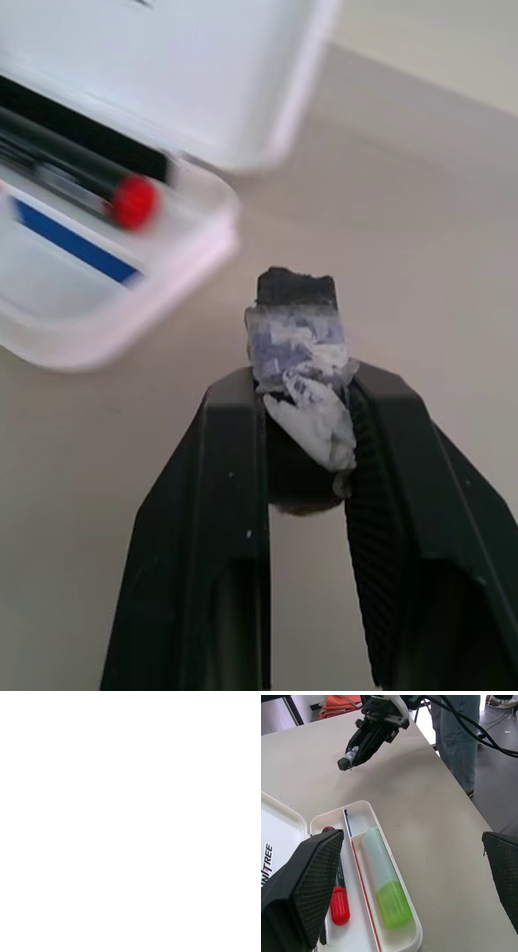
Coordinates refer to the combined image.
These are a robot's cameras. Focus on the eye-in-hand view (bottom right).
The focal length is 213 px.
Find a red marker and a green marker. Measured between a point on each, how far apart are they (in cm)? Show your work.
Red marker: at (338, 894), depth ≈ 20.8 cm
Green marker: at (386, 886), depth ≈ 20.4 cm
Difference in the image plane ≈ 4.9 cm
Depth difference = 20.8 - 20.4 = 0.4 cm
Distance = sqrt(difference in the image plane^2 + depth difference^2) = sqrt(4.9^2 + 0.4^2) = 4.9 cm
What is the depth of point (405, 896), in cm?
19.4
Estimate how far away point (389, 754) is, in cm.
41.0
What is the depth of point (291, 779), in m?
0.409
